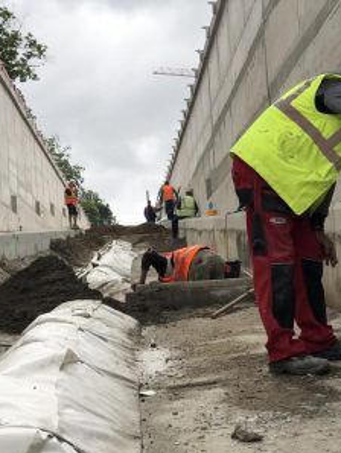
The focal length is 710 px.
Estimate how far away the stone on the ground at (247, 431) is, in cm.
313.1
